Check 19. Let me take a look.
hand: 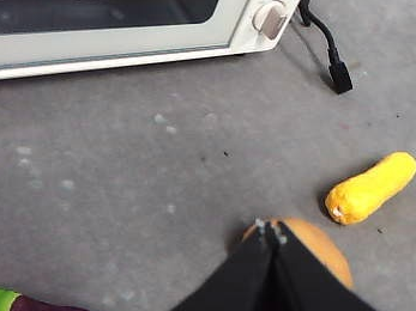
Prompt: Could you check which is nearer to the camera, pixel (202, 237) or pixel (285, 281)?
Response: pixel (285, 281)

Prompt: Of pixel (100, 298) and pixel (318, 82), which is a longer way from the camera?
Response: pixel (318, 82)

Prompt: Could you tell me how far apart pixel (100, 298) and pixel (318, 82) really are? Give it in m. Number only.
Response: 0.356

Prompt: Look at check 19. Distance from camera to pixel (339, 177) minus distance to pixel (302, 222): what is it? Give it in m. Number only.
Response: 0.116

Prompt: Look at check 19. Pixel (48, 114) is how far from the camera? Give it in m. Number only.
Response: 0.480

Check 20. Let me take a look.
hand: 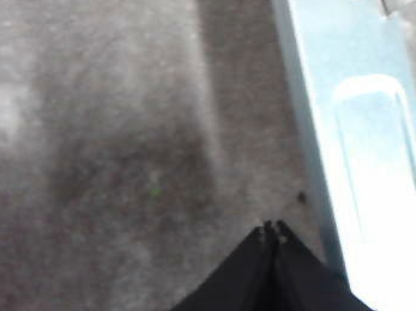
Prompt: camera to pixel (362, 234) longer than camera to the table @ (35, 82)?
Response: no

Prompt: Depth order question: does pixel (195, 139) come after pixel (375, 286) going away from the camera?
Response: yes

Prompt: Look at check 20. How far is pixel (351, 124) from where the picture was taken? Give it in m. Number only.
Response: 0.102

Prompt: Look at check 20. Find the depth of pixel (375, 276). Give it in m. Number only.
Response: 0.101

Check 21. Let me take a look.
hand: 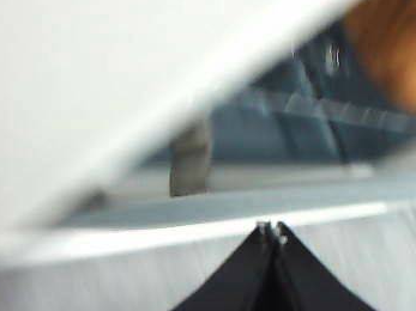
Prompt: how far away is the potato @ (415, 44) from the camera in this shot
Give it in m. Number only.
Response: 0.283

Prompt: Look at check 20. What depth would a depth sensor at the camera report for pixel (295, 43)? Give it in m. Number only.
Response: 0.099

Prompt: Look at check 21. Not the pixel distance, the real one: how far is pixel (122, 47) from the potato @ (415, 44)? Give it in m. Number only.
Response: 0.202

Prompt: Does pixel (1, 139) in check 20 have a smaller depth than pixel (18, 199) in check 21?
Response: yes

